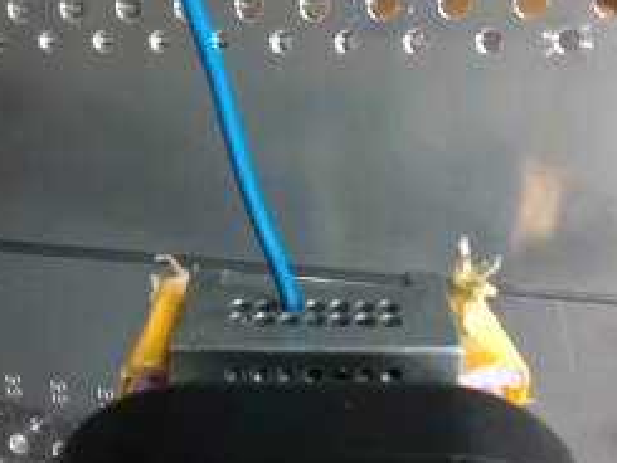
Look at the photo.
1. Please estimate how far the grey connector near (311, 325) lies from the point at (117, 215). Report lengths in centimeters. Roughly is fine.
The actual distance between the grey connector near (311, 325) and the point at (117, 215) is close to 16 centimeters.
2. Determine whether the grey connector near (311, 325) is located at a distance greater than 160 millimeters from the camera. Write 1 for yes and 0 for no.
0
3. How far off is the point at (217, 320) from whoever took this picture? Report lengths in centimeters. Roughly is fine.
In this image, the depth of the point at (217, 320) is roughly 12 centimeters.
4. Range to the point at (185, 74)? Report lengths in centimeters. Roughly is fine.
In this image, the depth of the point at (185, 74) is roughly 24 centimeters.
